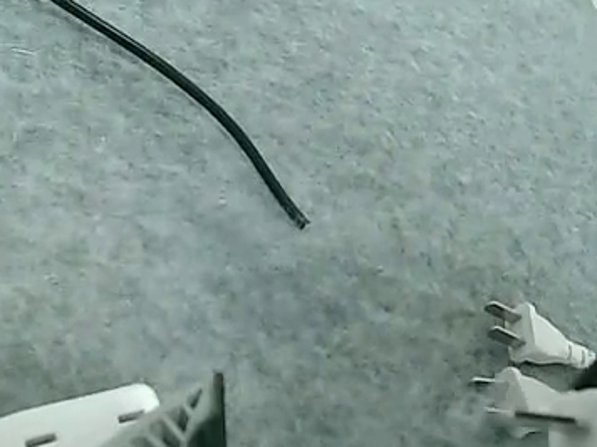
From the viewpoint of this shot, is point (383, 359) under 50 centimeters away?
Answer: Yep
Depth estimate for point (15, 288), please. Tell me briefly.
Answer: Its depth is about 21 centimeters.
Let me check the distance from point (188, 365) to point (15, 288). Tell me briefly.
Answer: Just about 5 centimeters.
